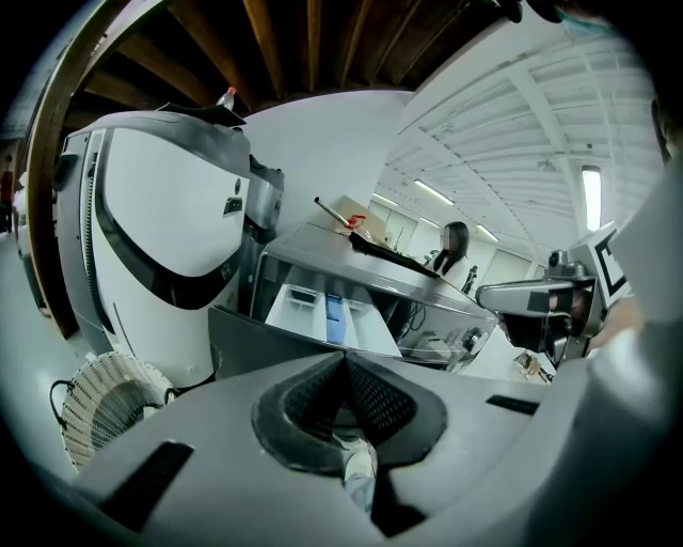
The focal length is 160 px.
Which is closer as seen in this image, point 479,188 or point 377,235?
point 377,235

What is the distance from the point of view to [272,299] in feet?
0.73

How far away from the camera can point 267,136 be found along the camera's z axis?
1088mm

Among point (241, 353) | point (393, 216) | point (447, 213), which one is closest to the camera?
point (241, 353)

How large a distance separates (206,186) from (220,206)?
81 millimetres

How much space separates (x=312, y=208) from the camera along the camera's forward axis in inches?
57.76

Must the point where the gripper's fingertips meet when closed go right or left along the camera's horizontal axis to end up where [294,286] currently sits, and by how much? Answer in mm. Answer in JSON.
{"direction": "left", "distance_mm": 74}

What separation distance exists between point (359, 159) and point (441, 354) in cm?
165.7

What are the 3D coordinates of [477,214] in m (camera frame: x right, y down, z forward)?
(3.470, -1.532, 3.294)

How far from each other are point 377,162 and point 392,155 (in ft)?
5.99

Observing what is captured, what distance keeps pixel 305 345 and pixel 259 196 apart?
3.443 ft

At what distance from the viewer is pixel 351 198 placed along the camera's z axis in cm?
150.6

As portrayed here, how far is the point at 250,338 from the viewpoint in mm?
108

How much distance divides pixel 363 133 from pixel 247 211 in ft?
4.23

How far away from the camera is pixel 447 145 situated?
5.685 feet

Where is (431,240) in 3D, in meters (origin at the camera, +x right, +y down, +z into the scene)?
(3.112, -1.146, 5.156)

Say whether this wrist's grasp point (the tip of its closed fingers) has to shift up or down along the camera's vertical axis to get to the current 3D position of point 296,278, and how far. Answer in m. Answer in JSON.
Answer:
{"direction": "up", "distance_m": 0.047}

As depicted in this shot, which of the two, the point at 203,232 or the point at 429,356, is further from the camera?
the point at 203,232

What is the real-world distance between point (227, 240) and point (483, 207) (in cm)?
455.0

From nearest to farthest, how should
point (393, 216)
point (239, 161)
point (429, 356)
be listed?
1. point (429, 356)
2. point (239, 161)
3. point (393, 216)

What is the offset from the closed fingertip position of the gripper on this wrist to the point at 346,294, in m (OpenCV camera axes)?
(-0.003, -0.024, 0.118)

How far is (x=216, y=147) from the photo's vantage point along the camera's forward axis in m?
0.27

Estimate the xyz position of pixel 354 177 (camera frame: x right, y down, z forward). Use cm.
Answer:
(11.9, -92.9, 142.5)

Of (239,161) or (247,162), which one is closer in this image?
(239,161)

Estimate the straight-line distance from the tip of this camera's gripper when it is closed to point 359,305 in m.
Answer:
0.13

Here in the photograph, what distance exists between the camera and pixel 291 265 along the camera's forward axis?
208 mm

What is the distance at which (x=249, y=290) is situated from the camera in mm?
1000
